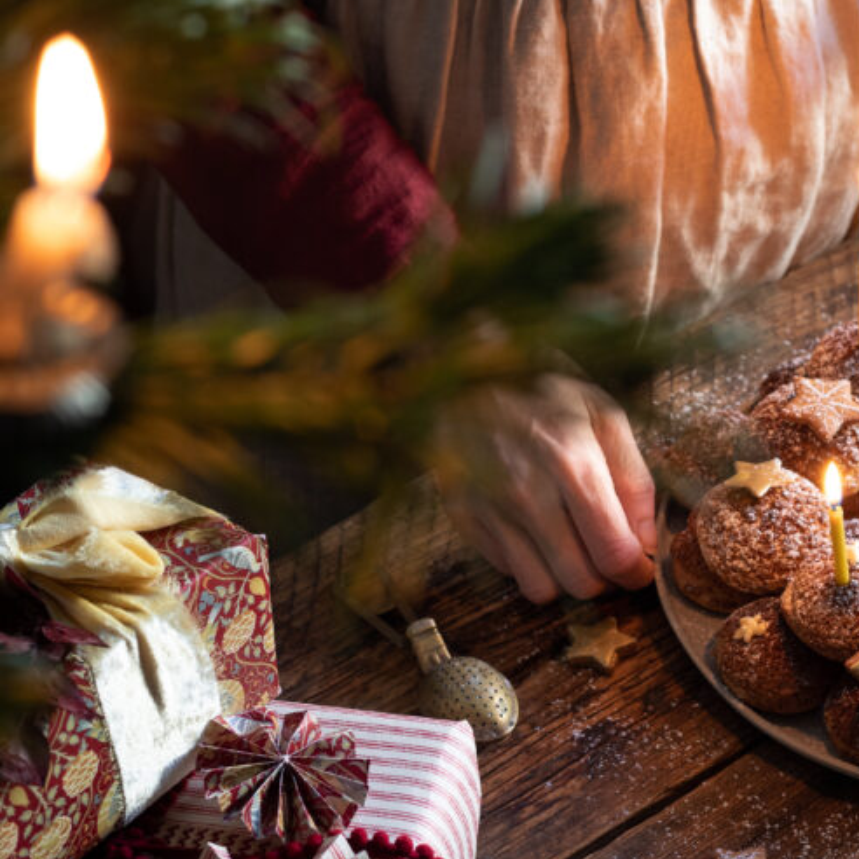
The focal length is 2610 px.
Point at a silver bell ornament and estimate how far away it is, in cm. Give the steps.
Pixel: (461, 685)
Edge pixels: (407, 634), (510, 730)
Size in pixels = sqrt((510 - 407)^2 + (730 - 634)^2) = 141 px
Real size: about 6.4 cm
Depth = focal length * real size / size in pixels = 2610 * 6.4 / 141 = 118.5 cm
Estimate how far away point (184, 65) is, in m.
0.677
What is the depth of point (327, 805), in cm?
106.7
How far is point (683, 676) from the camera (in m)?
1.223
